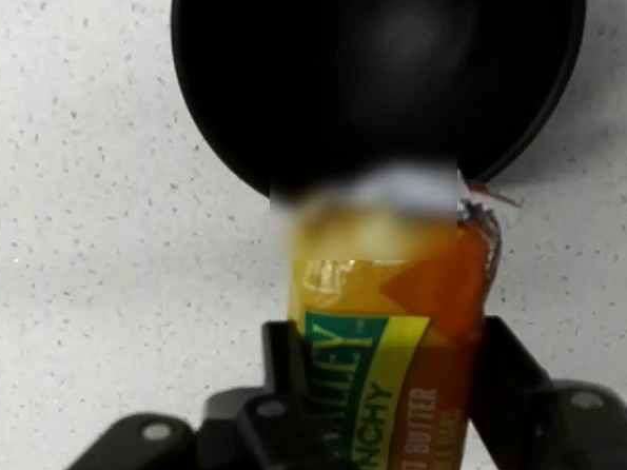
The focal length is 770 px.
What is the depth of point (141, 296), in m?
0.357
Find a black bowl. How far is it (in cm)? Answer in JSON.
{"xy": [379, 32], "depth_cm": 26.9}
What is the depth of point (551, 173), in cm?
31.3
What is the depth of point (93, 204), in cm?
33.4
